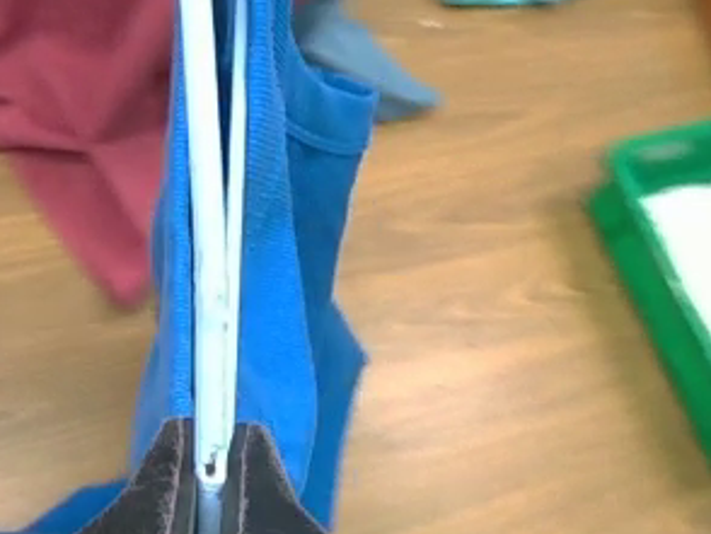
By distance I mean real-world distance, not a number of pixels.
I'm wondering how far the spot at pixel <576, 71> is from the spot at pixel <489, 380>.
27.0 centimetres
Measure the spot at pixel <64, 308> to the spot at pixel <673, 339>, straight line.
39.0 centimetres
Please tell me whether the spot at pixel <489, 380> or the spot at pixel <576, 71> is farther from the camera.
The spot at pixel <576, 71>
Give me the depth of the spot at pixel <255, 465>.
12.0 centimetres
